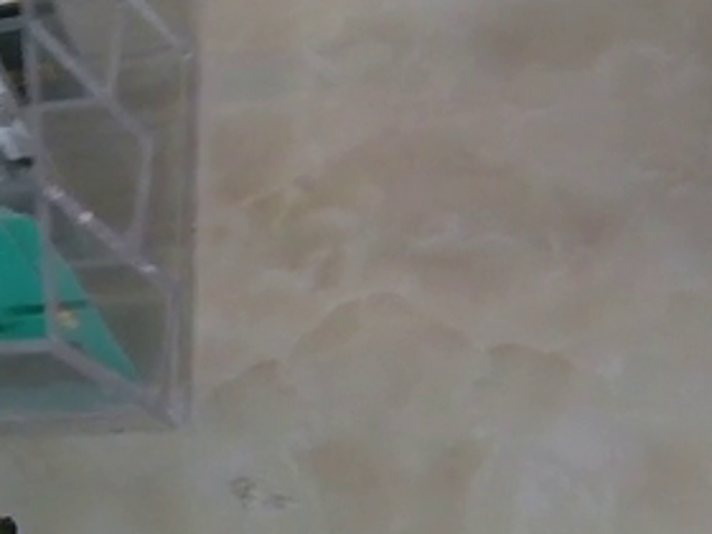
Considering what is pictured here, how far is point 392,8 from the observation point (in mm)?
242

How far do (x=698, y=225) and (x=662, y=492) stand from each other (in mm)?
56

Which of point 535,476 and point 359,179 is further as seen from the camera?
point 359,179

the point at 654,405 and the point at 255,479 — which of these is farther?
the point at 255,479

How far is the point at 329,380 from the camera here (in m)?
0.238

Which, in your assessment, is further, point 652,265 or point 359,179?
point 359,179

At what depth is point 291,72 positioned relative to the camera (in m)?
0.252

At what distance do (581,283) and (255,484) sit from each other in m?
0.089

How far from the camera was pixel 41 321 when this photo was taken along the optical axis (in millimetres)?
234

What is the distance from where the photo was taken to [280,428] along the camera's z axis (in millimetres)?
242

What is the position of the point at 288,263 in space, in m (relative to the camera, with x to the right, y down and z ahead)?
(-0.015, -0.001, 0.246)

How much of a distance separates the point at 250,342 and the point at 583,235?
0.276 feet

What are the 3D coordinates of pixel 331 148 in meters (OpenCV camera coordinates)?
(-0.005, -0.029, 0.245)

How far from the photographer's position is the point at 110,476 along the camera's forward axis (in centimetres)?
25.8

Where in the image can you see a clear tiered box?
(125, 158)

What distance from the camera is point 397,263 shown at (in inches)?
9.24

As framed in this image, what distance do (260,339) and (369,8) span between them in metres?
0.084

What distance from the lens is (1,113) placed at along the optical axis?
224 mm
